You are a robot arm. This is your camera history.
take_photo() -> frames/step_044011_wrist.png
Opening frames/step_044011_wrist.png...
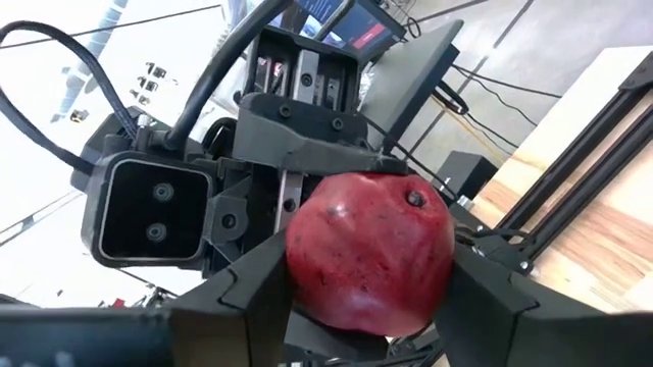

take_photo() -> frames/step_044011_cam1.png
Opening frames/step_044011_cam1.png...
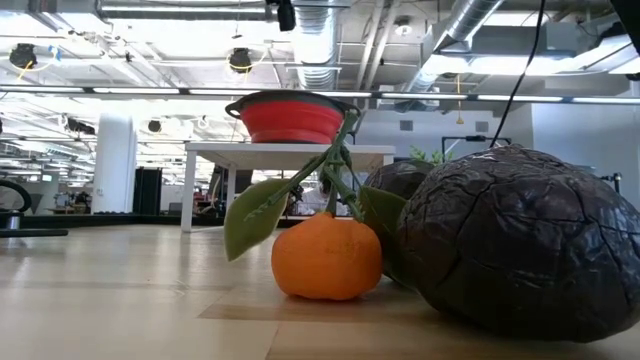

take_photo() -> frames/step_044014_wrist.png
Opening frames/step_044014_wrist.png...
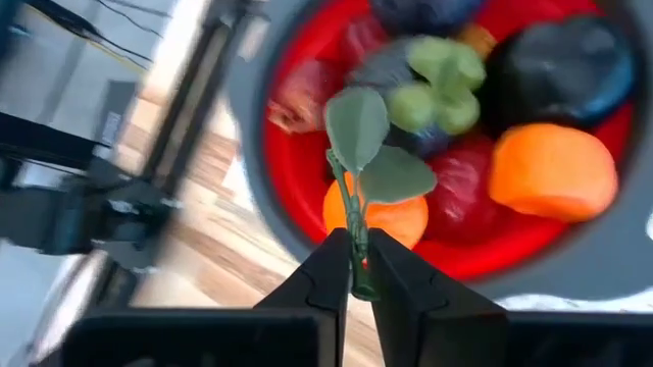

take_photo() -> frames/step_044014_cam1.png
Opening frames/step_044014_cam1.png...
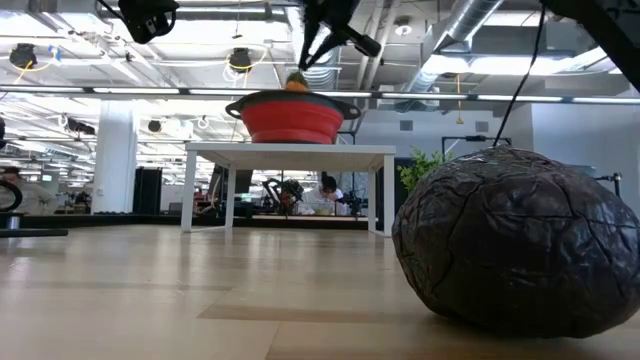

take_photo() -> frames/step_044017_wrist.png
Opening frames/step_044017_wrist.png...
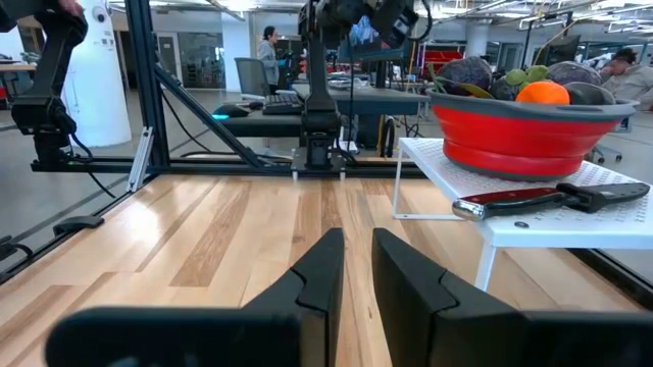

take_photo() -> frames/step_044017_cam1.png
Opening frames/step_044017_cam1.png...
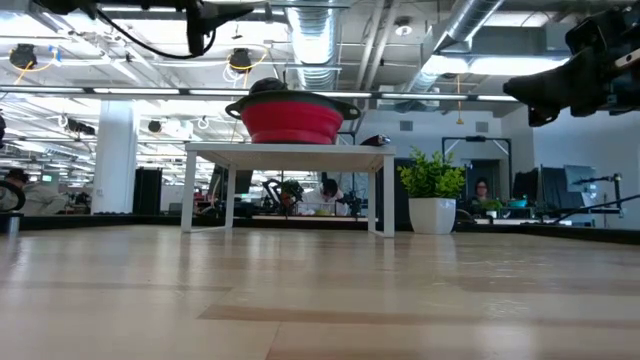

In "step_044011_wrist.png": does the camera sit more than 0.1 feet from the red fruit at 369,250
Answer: yes
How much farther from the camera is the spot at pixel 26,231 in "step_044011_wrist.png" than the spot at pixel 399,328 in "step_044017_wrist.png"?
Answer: 9.0 feet
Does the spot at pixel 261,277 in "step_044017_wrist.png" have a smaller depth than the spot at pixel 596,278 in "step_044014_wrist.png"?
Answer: no
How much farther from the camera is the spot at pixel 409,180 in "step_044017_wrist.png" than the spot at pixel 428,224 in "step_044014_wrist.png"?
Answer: 1.9 feet
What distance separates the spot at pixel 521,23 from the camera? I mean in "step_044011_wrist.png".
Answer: approximately 8.1 feet
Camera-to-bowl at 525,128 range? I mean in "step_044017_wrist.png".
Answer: approximately 1.0 feet
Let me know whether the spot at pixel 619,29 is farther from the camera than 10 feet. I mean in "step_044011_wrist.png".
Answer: no
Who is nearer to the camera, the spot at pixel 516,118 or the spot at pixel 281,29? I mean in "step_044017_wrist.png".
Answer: the spot at pixel 516,118
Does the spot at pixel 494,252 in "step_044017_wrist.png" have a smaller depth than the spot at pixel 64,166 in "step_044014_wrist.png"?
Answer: yes
